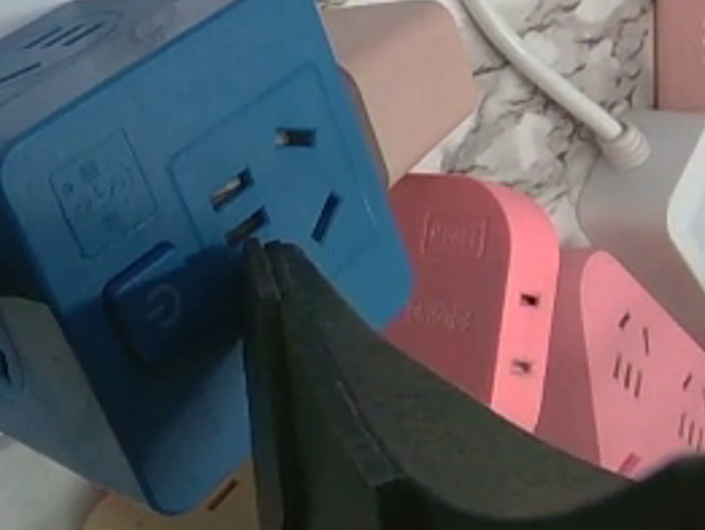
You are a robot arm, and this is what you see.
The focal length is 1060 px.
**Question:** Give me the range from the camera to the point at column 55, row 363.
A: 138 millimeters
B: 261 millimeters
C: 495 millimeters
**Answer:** A

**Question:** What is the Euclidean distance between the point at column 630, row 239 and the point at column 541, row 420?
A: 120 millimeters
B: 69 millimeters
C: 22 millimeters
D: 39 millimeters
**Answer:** B

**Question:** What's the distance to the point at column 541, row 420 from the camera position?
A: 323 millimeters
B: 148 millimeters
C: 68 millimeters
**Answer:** A

